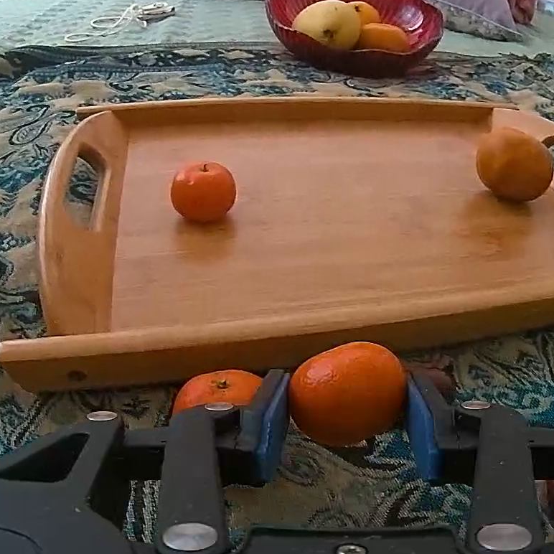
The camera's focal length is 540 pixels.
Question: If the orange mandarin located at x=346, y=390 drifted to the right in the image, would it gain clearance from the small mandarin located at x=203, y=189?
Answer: yes

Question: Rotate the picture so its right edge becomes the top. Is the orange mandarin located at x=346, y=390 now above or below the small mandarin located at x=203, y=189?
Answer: above

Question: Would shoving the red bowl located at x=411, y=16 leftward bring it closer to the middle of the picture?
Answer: yes

